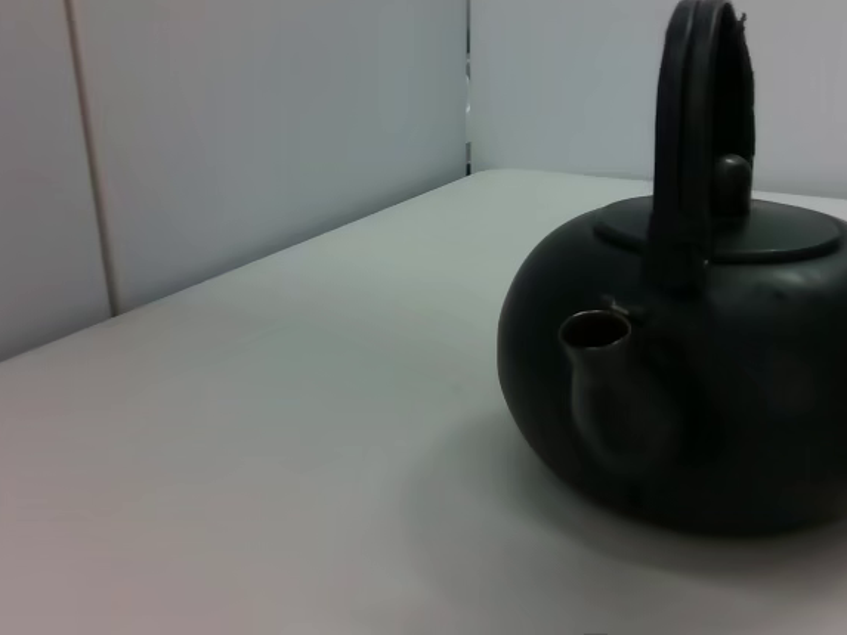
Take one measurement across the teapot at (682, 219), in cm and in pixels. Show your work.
Real size ≈ 15.3 cm
Endpoints: (682, 2), (682, 530)
Size in pixels = 530 - 2 = 528 px
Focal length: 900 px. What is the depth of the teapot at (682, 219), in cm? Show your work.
Depth = focal length · real size / size in pixels = 900 · 15.3 / 528 = 26.1 cm
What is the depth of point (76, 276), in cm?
46.1
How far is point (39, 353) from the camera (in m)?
0.438
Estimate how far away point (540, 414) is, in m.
0.279
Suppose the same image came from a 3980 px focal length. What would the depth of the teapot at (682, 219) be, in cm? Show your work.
Depth = focal length · real size / size in pixels = 3980 · 15.3 / 528 = 115.3 cm
